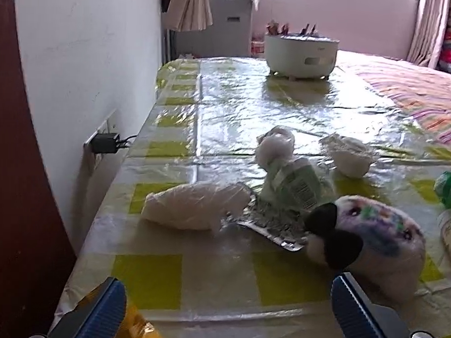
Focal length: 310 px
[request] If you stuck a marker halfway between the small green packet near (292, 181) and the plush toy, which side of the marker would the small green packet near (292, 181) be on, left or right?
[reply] left
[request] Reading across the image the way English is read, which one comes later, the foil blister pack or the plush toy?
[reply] the plush toy
